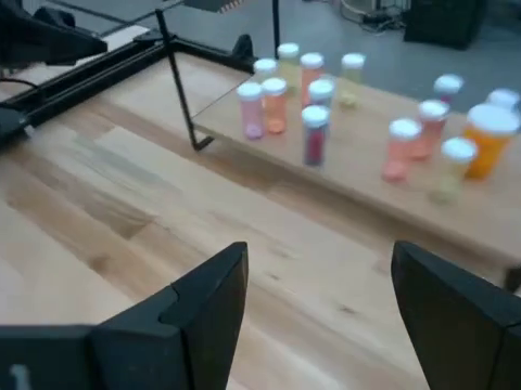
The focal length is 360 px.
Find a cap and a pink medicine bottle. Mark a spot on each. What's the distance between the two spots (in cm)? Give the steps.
Cap: at (493, 118), depth: about 34.3 cm
Pink medicine bottle: at (249, 91), depth: about 38.6 cm
Difference in the image plane: about 24.3 cm
Depth difference = 38.6 - 34.3 = 4.3 cm
Distance = sqrt(difference in the image plane^2 + depth difference^2) = sqrt(24.3^2 + 4.3^2) = 24.7 cm
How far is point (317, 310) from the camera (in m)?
0.333
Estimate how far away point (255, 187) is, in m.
0.440
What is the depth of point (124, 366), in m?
0.044
